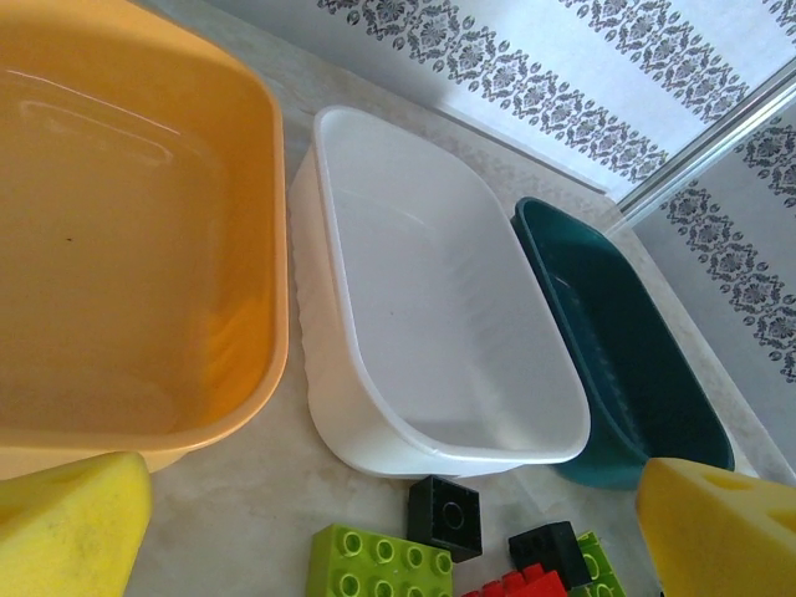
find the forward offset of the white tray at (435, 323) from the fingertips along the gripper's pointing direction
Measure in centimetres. It's 24.0 cm.
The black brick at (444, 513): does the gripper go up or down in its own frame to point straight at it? Move the gripper down.
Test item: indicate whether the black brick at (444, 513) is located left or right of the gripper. Right, I think.
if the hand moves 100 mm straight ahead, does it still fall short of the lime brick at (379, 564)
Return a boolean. False
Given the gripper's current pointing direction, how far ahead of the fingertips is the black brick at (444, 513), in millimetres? 99 mm forward.
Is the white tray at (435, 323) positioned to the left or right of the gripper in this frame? Right, as far as I can tell.
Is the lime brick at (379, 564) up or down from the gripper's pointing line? Go down.
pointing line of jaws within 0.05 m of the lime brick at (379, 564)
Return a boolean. False
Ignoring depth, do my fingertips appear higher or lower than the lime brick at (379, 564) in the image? In the image, the fingertips appear higher than the lime brick at (379, 564).
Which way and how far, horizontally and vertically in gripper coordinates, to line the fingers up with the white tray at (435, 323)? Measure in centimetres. Go 3.0 cm right and 9.6 cm down.
